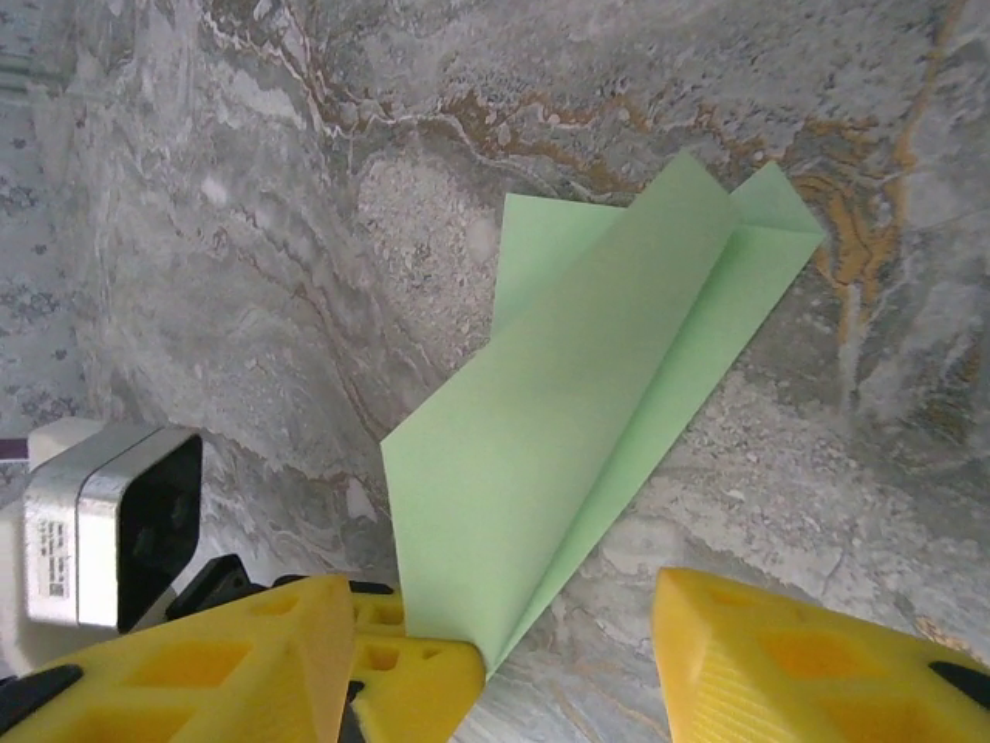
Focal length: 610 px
measured fingertip distance to the paper at pixel (573, 418) (inches): 2.0
